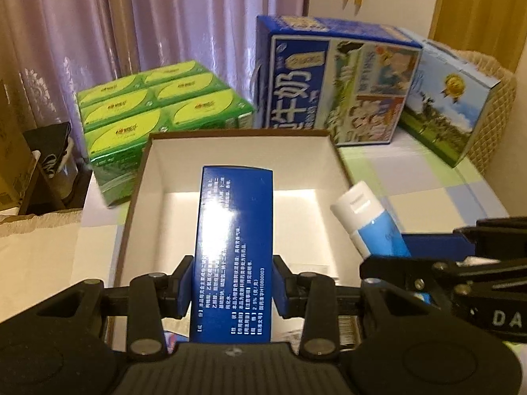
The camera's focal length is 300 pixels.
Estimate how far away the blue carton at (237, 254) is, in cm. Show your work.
Actual span ≈ 3.7 cm
Endpoints: (195, 254), (272, 255)
Span in pixels = √((272 - 195)² + (255 - 254)²) = 77 px
Distance = focal length × actual span / span in pixels = 300 × 3.7 / 77 = 14.4 cm
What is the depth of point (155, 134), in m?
0.381
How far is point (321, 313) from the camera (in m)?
0.077
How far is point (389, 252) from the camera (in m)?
0.149
